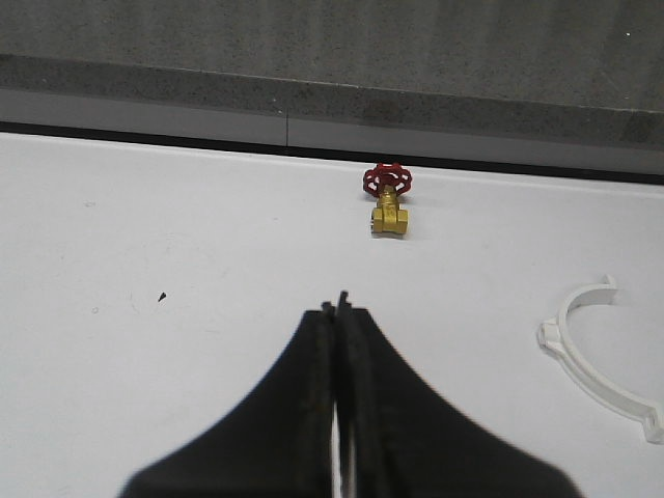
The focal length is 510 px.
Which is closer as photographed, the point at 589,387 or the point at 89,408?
the point at 89,408

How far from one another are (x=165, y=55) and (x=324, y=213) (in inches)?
9.37

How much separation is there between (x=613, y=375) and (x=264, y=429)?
0.41 meters

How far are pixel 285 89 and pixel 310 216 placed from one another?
0.467ft

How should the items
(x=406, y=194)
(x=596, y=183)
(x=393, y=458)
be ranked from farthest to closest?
(x=596, y=183)
(x=406, y=194)
(x=393, y=458)

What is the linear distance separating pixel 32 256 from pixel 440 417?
1.538ft

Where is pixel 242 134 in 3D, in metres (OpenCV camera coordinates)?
(-0.106, -0.107, 0.597)

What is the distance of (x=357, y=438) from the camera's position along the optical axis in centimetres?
8.0

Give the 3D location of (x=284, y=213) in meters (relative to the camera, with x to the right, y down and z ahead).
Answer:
(-0.050, -0.013, 0.525)

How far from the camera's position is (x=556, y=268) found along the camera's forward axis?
49.4 centimetres

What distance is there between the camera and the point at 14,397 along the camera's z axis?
1.148ft

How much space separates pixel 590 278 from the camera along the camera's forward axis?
48.6 centimetres

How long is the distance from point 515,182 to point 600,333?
0.22 metres

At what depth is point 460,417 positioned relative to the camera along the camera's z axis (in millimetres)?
76

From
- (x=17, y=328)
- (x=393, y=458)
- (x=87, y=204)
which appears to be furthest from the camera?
(x=87, y=204)

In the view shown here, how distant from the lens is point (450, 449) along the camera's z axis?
0.216 feet

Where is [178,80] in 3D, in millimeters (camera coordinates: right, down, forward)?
(-165, -156, 548)

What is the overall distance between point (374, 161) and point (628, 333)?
31.8 cm

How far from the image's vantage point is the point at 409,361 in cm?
39.9

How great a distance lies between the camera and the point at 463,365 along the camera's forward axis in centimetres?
39.9

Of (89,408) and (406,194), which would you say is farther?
(406,194)

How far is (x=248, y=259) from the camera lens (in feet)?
1.54

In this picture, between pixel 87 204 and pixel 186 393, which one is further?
pixel 87 204
